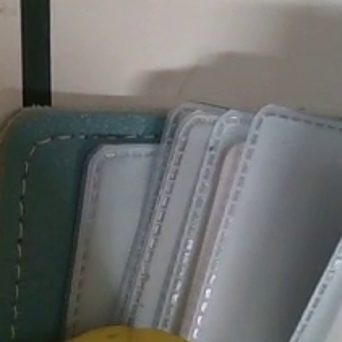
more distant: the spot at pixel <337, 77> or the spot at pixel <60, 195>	the spot at pixel <337, 77>
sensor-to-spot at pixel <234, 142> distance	3in
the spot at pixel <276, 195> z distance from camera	4in
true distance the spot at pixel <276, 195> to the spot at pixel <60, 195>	1in
